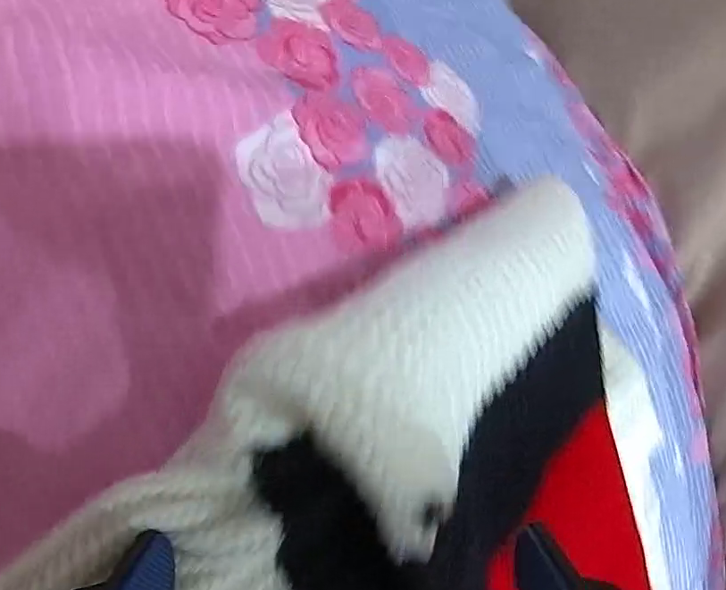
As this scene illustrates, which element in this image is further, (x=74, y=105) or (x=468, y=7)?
(x=468, y=7)

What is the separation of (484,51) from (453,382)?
8.50 inches

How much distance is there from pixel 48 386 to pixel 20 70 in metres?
0.09

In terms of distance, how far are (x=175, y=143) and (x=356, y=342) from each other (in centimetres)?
8.1

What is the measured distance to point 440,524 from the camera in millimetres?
130

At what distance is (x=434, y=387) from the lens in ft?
0.45

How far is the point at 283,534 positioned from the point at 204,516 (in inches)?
0.82

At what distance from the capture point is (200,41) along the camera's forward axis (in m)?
0.16

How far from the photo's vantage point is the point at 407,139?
21.4 cm

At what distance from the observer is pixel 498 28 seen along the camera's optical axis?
30.6cm

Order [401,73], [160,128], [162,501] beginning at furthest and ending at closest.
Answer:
[401,73]
[160,128]
[162,501]

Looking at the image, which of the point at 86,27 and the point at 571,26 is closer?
the point at 86,27

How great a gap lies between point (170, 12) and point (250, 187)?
0.07 m

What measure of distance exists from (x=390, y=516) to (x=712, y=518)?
0.47 meters

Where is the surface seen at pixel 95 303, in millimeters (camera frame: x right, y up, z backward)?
(-68, 0, -128)

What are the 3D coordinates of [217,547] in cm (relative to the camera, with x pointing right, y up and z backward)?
(-3.4, -5.7, -11.4)

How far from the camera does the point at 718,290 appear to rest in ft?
1.44

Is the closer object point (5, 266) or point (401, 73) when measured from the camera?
point (5, 266)

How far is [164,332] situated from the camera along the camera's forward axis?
13.9 centimetres

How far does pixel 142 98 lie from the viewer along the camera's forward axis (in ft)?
0.48

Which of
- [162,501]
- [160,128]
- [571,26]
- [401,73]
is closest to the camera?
[162,501]

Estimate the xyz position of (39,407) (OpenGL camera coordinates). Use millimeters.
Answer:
(-77, -24, -113)

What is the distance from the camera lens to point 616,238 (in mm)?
350
